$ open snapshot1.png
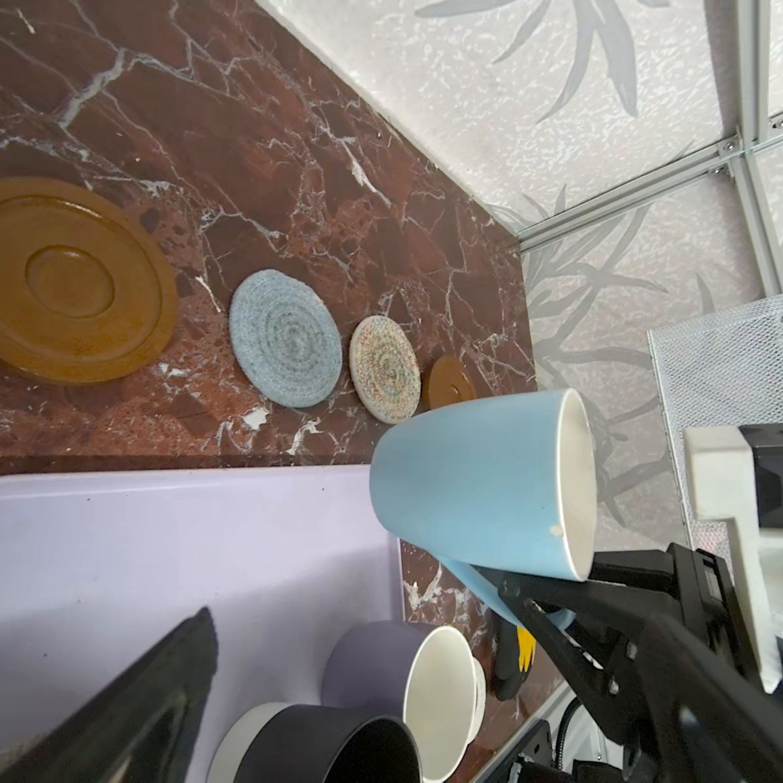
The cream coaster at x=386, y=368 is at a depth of 0.456 m.
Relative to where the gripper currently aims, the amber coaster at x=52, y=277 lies 0.202 m to the left and 0.031 m up.
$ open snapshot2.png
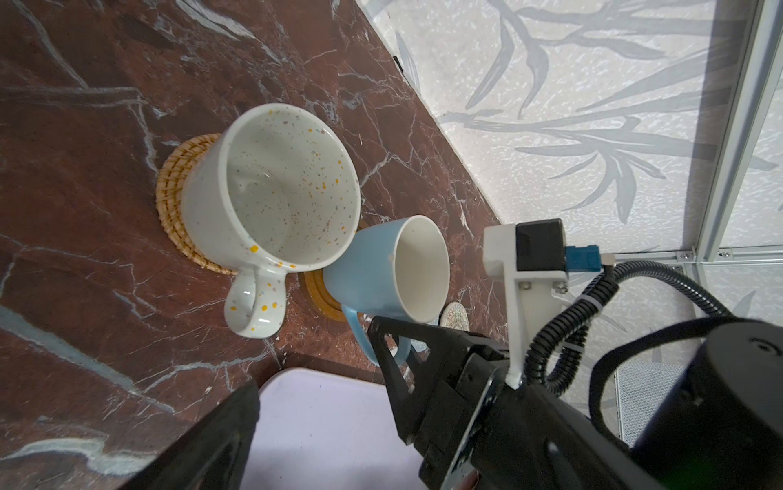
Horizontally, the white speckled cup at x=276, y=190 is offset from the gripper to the left.
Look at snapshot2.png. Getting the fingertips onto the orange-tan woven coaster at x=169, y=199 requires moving 0.150 m to the left, 0.028 m up and 0.123 m forward.
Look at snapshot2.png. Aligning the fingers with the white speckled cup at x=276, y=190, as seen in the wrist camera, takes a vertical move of 0.020 m up.
